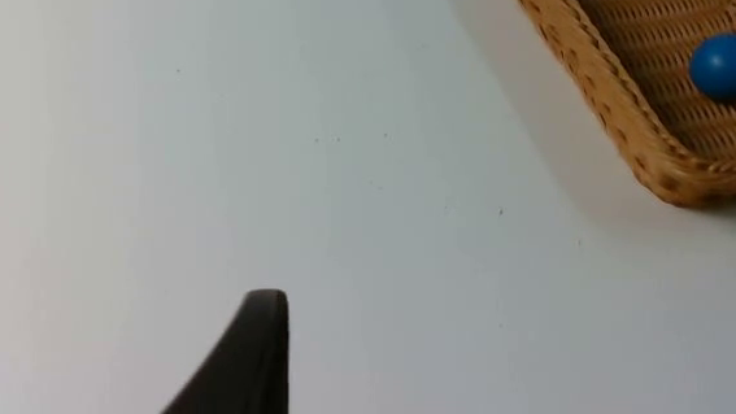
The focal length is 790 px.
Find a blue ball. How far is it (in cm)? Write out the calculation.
Location: (714, 57)
Endpoints: (712, 36), (712, 99)
Size in the image = 99 − 36 = 63 px
Physical size ≈ 4.1 cm
Distance = focal length × physical size ÷ size in the image = 790 × 4.1 ÷ 63 = 51.4 cm
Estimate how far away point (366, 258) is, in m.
0.455
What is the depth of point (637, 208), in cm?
48.6
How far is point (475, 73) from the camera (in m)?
0.557
